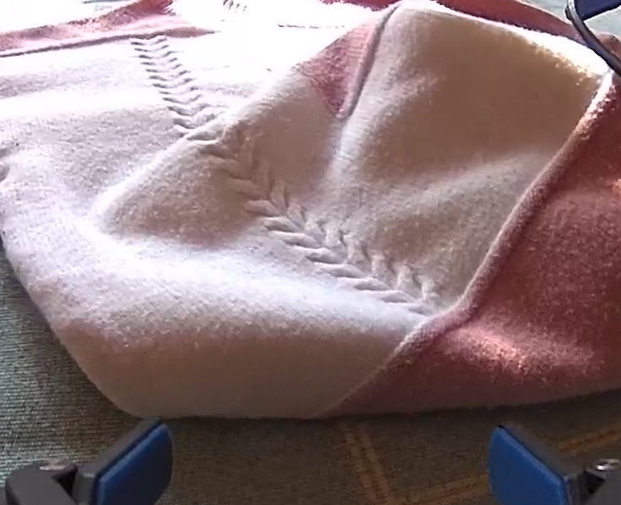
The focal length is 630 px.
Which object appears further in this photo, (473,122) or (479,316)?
(473,122)

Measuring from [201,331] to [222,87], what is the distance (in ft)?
0.595

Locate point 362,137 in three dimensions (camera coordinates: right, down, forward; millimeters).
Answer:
(19, -44, 237)

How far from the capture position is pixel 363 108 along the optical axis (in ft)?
0.806

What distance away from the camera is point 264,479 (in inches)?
6.83

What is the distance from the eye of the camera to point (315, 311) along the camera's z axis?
18.4 centimetres

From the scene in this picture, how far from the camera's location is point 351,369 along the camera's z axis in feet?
0.583

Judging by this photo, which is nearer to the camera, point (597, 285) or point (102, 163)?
point (597, 285)

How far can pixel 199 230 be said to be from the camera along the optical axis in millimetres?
224

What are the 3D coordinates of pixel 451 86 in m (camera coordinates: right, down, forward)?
(0.052, -0.062, 0.226)

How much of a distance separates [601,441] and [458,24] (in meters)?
0.161

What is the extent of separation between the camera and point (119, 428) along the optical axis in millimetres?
181

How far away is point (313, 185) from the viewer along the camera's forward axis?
0.801 feet

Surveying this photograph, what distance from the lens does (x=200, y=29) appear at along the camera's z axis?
1.264 ft

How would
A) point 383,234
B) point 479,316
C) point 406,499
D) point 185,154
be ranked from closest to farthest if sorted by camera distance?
point 406,499, point 479,316, point 383,234, point 185,154

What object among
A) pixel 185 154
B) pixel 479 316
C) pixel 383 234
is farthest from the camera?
pixel 185 154

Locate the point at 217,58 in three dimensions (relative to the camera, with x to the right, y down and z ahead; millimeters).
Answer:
(-54, -113, 353)

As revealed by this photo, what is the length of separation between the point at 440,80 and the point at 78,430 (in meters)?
0.175

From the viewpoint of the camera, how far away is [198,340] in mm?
176

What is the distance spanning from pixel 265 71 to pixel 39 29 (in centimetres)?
16.2

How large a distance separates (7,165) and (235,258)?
113mm

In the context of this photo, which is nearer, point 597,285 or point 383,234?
point 597,285

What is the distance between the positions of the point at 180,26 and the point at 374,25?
0.167 m
